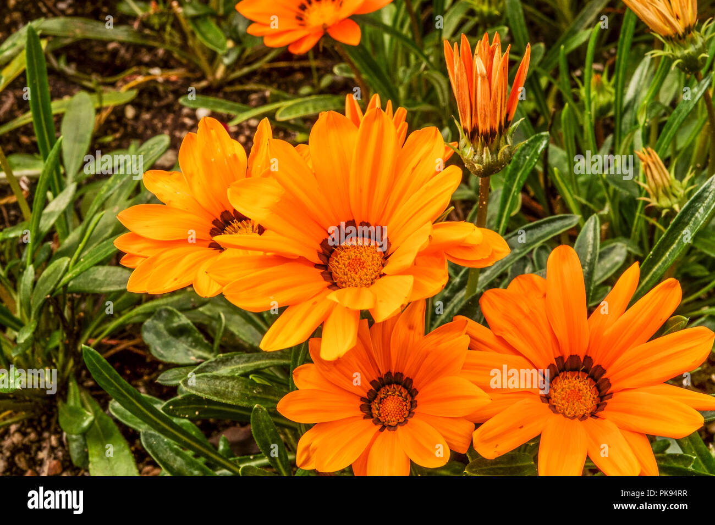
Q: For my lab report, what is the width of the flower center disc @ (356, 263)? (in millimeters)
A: Just about 17 millimeters.
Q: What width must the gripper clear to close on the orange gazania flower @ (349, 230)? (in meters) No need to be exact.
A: Roughly 0.08 meters.
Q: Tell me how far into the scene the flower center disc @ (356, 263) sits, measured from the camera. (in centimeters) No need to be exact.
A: It's 31 centimeters away.
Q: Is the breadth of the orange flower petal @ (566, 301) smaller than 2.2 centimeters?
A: Yes.
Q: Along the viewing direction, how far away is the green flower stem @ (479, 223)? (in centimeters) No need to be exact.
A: It's roughly 33 centimeters from the lens.
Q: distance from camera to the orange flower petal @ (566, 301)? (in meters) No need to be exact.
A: Approximately 0.32 meters.
